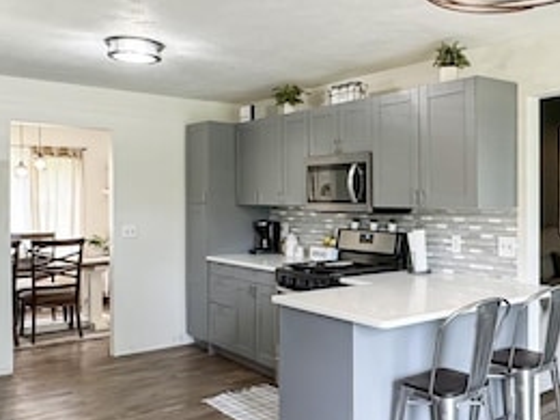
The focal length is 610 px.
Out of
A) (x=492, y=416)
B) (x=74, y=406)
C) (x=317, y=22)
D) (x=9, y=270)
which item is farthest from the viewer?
(x=9, y=270)

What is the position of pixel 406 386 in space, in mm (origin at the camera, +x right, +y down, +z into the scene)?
(594, 817, 2780)

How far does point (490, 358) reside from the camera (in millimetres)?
2669

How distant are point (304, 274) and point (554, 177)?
4.55m

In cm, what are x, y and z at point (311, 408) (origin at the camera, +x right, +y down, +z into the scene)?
(18, 97, 305)

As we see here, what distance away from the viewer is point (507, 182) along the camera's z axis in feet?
12.1

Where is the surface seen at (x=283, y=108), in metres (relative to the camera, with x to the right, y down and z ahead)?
(0.08, -0.93, 5.73)

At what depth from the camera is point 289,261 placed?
5376 mm

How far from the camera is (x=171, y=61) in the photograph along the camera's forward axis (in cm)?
471

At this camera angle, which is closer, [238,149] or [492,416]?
[492,416]

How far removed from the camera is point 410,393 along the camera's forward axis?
109 inches

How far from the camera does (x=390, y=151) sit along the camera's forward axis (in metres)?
4.21

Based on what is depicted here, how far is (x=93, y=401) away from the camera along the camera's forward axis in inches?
185

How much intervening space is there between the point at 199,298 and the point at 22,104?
223cm

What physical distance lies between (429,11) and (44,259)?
5.26 metres

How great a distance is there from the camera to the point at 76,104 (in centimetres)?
584

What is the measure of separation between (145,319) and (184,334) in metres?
0.42

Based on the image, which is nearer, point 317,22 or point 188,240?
point 317,22

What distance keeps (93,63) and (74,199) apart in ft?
15.5

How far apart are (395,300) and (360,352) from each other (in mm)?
385

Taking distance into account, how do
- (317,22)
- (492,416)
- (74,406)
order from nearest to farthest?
(492,416) < (317,22) < (74,406)

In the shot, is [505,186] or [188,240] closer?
[505,186]

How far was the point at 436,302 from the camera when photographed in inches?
116
